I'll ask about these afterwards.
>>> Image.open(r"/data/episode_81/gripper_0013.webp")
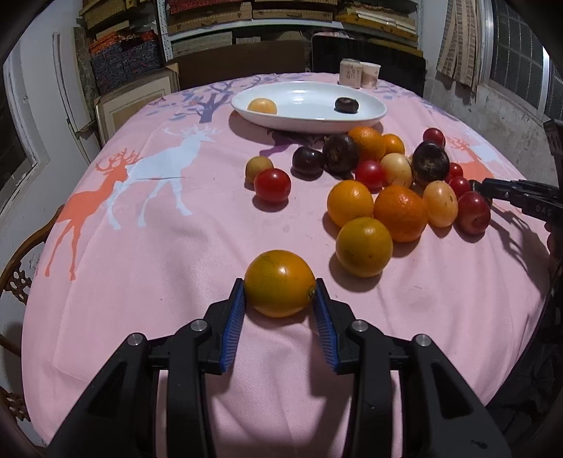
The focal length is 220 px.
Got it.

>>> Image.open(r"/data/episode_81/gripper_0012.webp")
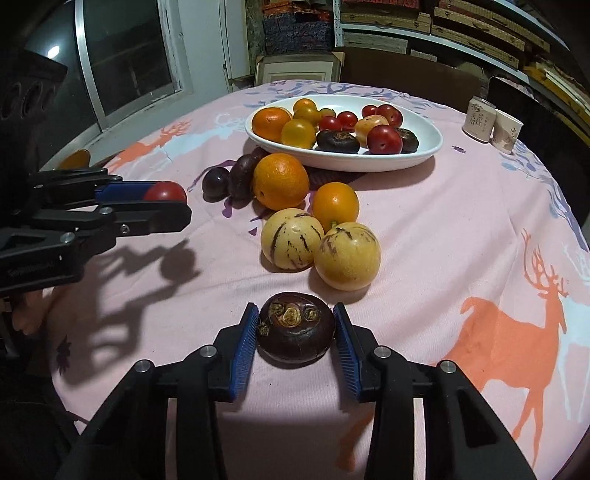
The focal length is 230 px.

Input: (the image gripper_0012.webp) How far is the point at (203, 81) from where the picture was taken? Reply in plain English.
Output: Seen from the camera, the point at (203, 81) lies at a depth of 42.0 in.
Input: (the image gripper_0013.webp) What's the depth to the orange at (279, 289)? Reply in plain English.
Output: The depth of the orange at (279, 289) is 3.9 in.
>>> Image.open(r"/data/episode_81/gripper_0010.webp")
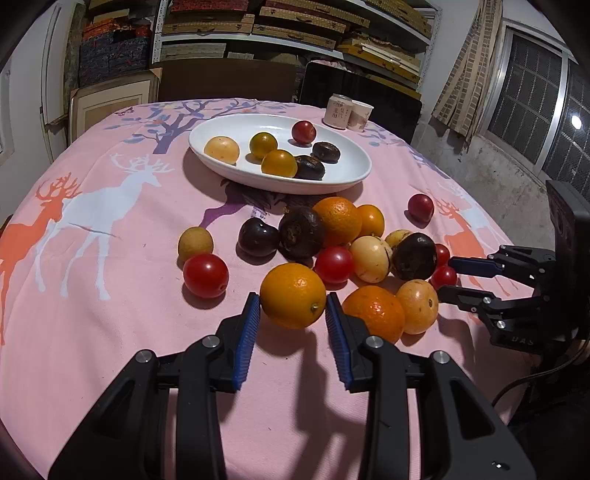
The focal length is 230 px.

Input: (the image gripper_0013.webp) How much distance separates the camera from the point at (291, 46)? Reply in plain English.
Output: From the lens, the point at (291, 46) is about 40.1 in away.
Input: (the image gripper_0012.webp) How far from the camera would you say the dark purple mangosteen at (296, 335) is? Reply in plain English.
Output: Looking through the camera, the dark purple mangosteen at (296, 335) is about 4.0 in away.
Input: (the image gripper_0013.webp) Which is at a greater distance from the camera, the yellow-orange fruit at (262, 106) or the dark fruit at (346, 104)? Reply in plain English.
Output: Measured from the camera, the farther of the yellow-orange fruit at (262, 106) and the dark fruit at (346, 104) is the dark fruit.
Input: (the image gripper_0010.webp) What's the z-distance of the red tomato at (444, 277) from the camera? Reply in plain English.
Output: The range from the camera to the red tomato at (444, 277) is 7.0 in.
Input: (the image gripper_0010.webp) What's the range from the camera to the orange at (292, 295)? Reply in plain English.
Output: The orange at (292, 295) lies at roughly 4.3 in from the camera.
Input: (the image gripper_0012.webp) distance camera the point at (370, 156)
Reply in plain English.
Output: Relative to the camera, the point at (370, 156) sits at a depth of 6.7 in.
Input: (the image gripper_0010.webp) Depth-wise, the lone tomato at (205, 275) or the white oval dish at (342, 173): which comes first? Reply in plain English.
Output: Of the lone tomato at (205, 275) and the white oval dish at (342, 173), the one in front from the camera's view is the lone tomato.
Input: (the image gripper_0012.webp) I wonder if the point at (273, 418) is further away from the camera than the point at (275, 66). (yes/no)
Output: No.
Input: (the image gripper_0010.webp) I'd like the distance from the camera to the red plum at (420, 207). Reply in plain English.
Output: The depth of the red plum at (420, 207) is 10.3 in.
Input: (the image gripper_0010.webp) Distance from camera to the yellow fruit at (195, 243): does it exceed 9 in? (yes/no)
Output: No.
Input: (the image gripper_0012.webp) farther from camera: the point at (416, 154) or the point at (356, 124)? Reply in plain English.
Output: Checking the point at (416, 154) against the point at (356, 124), the farther from the camera turns out to be the point at (356, 124).
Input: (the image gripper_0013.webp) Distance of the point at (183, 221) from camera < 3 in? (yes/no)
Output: No.
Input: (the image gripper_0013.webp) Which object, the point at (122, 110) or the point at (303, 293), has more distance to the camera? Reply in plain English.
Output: Between the point at (122, 110) and the point at (303, 293), the greater distance from the camera belongs to the point at (122, 110).
